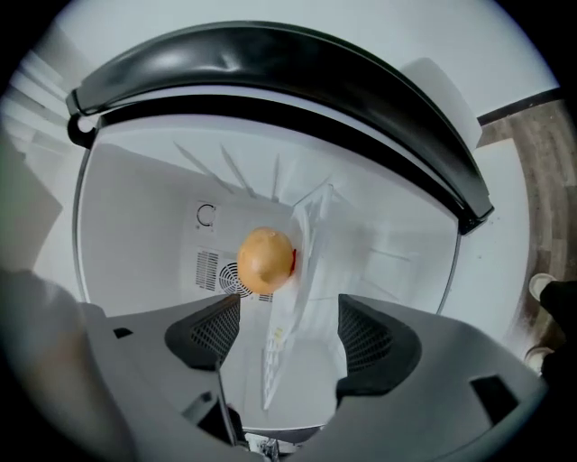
delta depth point (223, 290) vs the round orange-yellow fruit located at (266, 260)? Answer in a sentence.
Answer: It's 14.5 cm farther away.
Which of point (398, 230) and point (181, 216) is at the front, depth-wise? Answer in a sentence.
Answer: Point (398, 230) is nearer the lens.
What's the distance to point (213, 291) from the camera position? Answer in a sentence.
Answer: It's 26.2 cm away.
Point (218, 192) — depth? Answer in a sentence.
Answer: The camera is 23.2 cm from point (218, 192).
What depth does the camera see point (206, 127) at? Answer in a sentence.
Answer: I'd estimate 6.1 cm.
How far does point (283, 260) lie from the point of view of this shot? Answer in a sentence.
Answer: Point (283, 260) sits about 12.5 cm away.
How far are point (206, 127) and point (223, 290) from each other? Tell me briefly.
Answer: Just about 29.5 cm.
